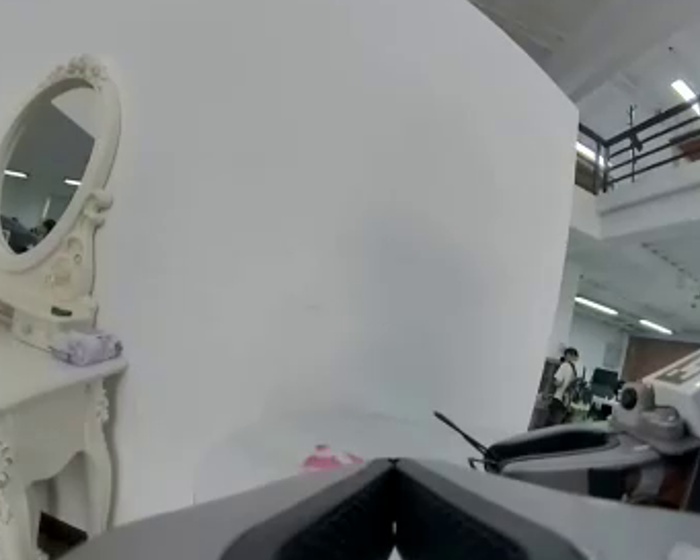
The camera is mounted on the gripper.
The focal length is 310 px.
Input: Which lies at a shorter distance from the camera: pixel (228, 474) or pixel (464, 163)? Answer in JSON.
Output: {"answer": "pixel (228, 474)"}
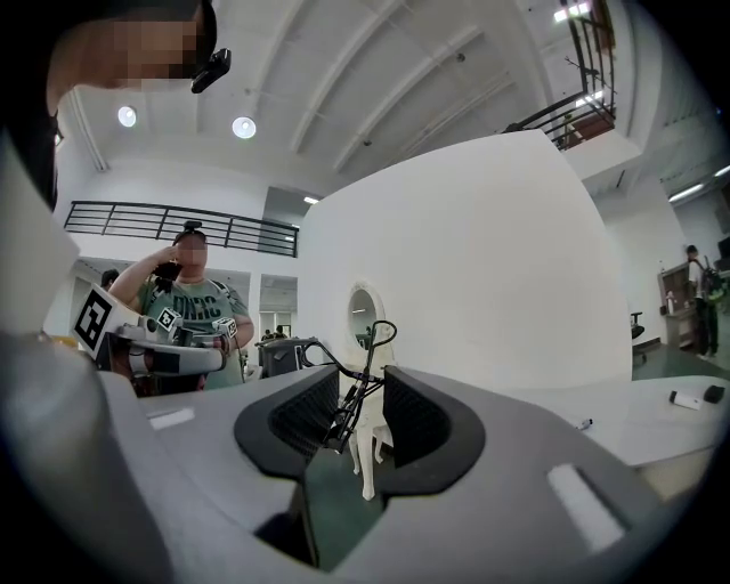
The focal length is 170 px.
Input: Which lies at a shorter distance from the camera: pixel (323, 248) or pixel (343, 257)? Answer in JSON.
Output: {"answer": "pixel (343, 257)"}
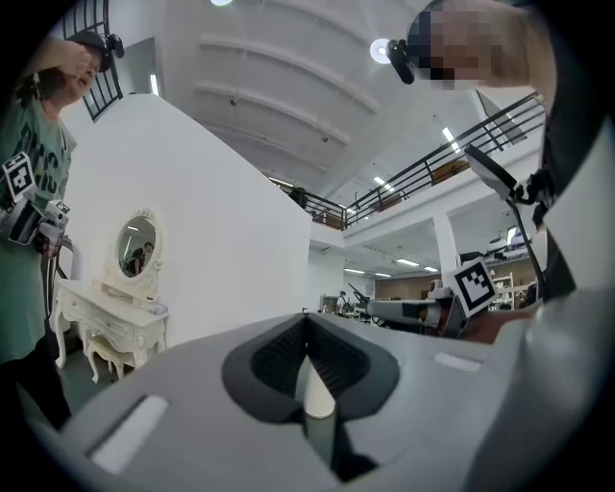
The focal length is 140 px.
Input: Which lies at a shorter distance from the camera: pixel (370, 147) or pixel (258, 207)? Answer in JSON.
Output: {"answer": "pixel (258, 207)"}
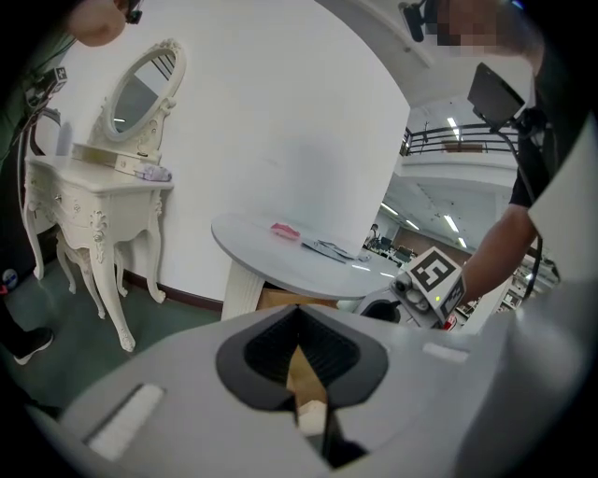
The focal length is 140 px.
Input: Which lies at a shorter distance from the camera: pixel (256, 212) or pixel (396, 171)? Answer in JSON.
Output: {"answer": "pixel (256, 212)"}
